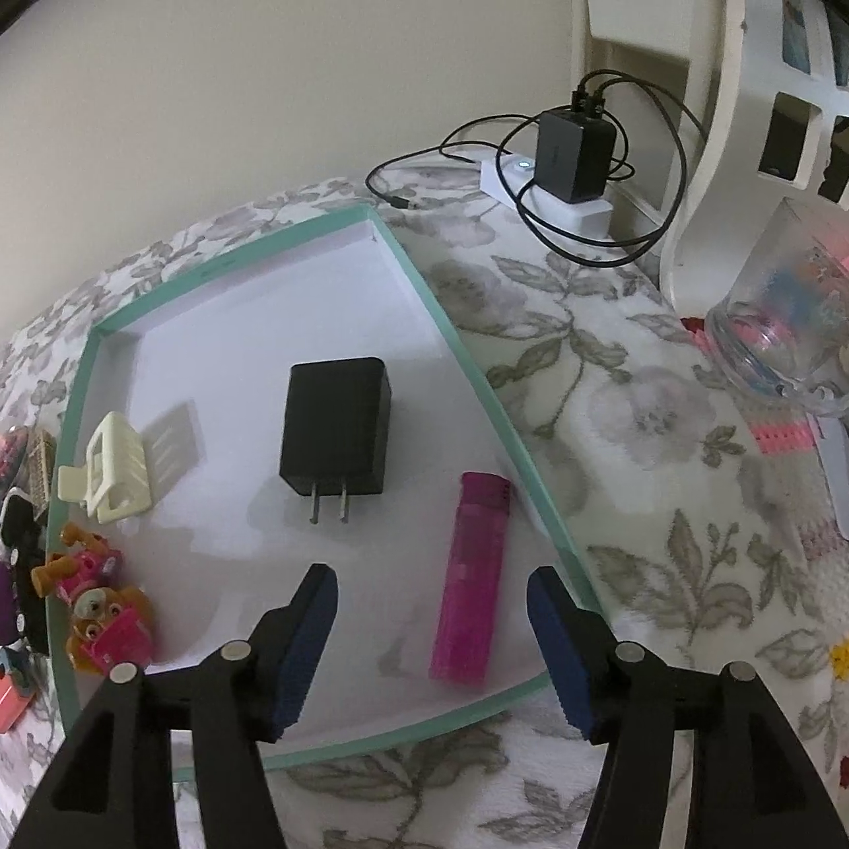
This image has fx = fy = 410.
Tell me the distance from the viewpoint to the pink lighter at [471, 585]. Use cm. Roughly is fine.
Somewhere near 14cm.
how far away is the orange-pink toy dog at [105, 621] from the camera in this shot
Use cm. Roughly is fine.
I'd say 11cm.
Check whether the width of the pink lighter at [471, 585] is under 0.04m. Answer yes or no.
yes
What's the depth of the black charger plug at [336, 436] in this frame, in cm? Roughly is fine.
15cm.
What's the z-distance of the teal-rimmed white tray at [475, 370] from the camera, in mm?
About 160mm.
